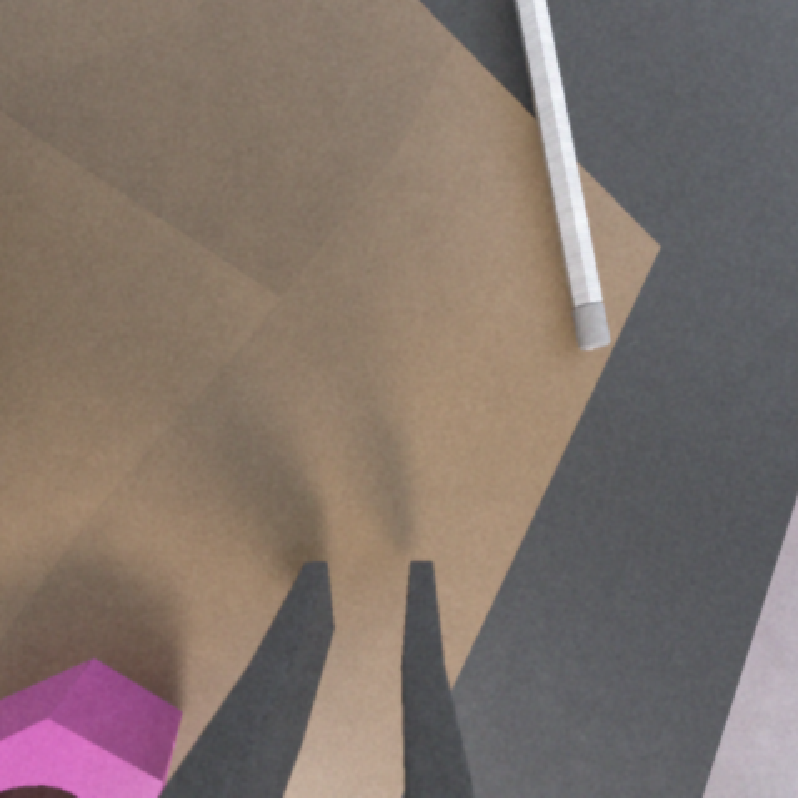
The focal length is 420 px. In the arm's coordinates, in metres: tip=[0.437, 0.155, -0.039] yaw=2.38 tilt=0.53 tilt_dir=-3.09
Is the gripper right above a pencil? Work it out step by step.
Pencil: at (562, 174)
Where the gripper would land: (360, 580)
Gap right in the image ≈ 0.064 m
Gap up in the image ≈ 0.120 m
Image right, in the arm's axes = (cos(yaw), sin(yaw)) = (cos(2.38), sin(2.38)) = (-0.724, 0.690)
Image up, in the arm's axes = (-sin(yaw), cos(yaw)) = (-0.690, -0.724)
Move = gap right × image right + gap up × image up = 0.064 × (-0.724, 0.690) + 0.120 × (-0.690, -0.724) = (-0.129, -0.043) m
Goal = tip + move = (0.437, 0.155) + (-0.129, -0.043) = (0.308, 0.112) m
Length of the move = √((-0.129)² + (-0.043)²) = 0.136 m
Lined up (within 0.02 m)? 0.136 ≥ 0.02, so no
